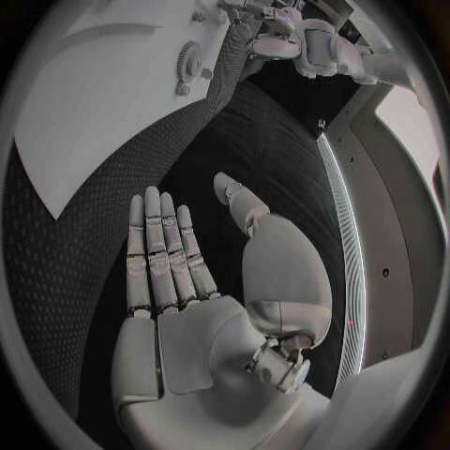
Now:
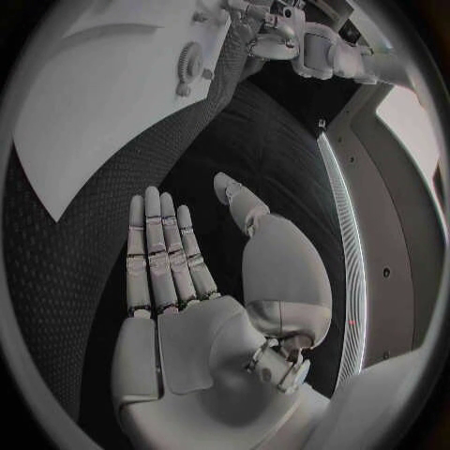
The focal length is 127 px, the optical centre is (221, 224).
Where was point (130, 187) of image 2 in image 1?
[130, 186]
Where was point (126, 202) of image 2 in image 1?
[125, 200]
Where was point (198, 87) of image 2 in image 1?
[197, 87]
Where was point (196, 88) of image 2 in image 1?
[195, 87]
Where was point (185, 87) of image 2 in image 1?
[184, 87]
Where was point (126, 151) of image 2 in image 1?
[125, 150]
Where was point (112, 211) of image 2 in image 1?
[111, 210]
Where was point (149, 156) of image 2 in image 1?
[148, 155]
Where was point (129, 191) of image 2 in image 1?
[129, 190]
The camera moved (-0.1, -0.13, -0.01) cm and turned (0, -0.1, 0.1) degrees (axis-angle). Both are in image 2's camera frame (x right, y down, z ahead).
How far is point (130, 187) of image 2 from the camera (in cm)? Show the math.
Match in image 1: (130, 186)
Lens distortion: too large to triangulate
Depth by eye ≈ 17.7 cm
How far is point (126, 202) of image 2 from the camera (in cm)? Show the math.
Match in image 1: (125, 200)
Lens distortion: too large to triangulate
Depth by eye ≈ 17.9 cm
